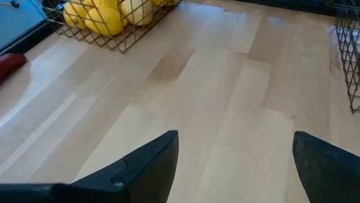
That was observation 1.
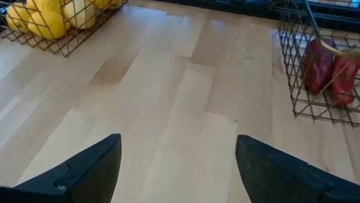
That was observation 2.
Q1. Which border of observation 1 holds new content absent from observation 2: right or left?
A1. Left.

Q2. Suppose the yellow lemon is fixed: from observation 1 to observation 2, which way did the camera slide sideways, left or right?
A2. Right.

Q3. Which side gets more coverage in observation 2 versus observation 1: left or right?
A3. Right.

